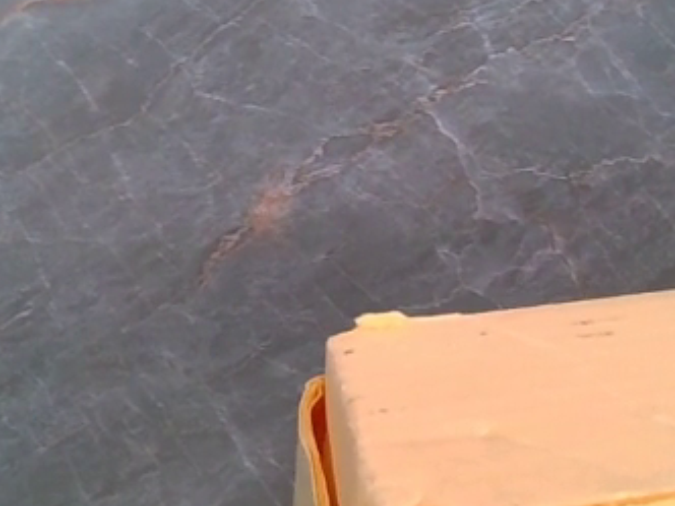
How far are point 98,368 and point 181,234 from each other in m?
0.043

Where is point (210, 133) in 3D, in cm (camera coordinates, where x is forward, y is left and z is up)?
(23.9, 3.8, 3.6)

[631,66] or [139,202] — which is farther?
[631,66]

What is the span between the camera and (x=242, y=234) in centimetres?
22.5

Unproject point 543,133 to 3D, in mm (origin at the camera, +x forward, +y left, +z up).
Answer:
(253, -66, 38)

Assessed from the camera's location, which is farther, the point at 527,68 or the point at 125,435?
the point at 527,68

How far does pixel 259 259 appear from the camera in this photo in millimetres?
223

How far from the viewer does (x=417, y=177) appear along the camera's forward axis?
240 mm

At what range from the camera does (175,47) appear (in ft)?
0.824

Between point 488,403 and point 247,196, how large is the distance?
5.85 inches

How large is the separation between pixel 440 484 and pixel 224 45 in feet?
0.652

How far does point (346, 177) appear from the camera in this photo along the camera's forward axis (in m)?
0.237

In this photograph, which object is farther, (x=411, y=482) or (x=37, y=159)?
(x=37, y=159)

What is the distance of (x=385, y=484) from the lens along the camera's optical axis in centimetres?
8.2

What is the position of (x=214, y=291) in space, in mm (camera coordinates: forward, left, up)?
(217, 33, -10)

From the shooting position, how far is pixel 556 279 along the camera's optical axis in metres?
0.230

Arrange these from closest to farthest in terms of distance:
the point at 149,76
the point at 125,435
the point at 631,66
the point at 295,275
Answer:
the point at 125,435
the point at 295,275
the point at 149,76
the point at 631,66

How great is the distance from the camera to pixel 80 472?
0.631 feet

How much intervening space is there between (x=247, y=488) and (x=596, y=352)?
118 millimetres

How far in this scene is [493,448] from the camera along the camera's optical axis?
0.086m

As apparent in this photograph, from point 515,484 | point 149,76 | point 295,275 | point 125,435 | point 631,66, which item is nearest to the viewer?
point 515,484

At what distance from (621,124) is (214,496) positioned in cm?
17.1

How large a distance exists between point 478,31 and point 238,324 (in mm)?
131
